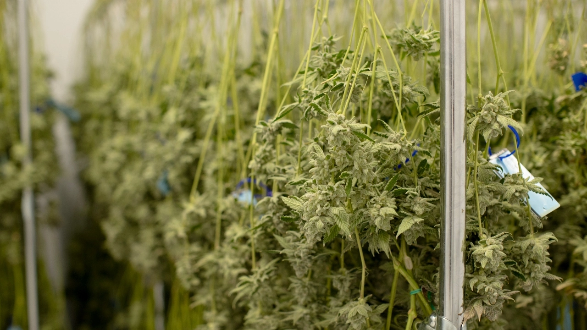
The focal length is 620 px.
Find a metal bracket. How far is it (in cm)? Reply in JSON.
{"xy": [439, 324], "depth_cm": 63.2}
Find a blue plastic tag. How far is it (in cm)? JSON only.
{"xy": [533, 197], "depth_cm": 69.8}
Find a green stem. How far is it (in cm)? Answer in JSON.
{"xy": [477, 187], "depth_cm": 65.2}
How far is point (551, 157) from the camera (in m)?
0.855
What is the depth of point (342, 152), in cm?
61.9
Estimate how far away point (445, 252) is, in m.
0.626
